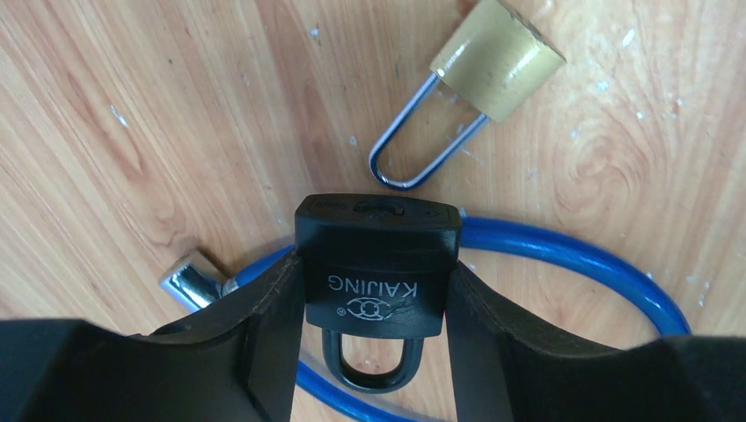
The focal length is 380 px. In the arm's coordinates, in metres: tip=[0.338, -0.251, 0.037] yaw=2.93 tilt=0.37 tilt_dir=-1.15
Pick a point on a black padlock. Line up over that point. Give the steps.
Black padlock: pixel (376, 242)
Spot straight below the gripper: (377, 262)
Error right in the image ≈ 0.003 m
Error up in the image ≈ 0.022 m
Image right, in the arm's axes = (cos(yaw), sin(yaw)) = (cos(2.93), sin(2.93)) = (-0.978, 0.210)
Image up, in the arm's axes = (-sin(yaw), cos(yaw)) = (-0.210, -0.978)
Move = error right * image right + error up * image up = 0.003 * (-0.978, 0.210) + 0.022 * (-0.210, -0.978) = (-0.008, -0.021) m
New position = tip + move = (0.338, -0.251) + (-0.008, -0.021) = (0.330, -0.272) m
Distance to move = sqrt((-0.008)^2 + (-0.021)^2) = 0.022 m
Lined up already (within 0.02 m)? 0.022 >= 0.02, so no
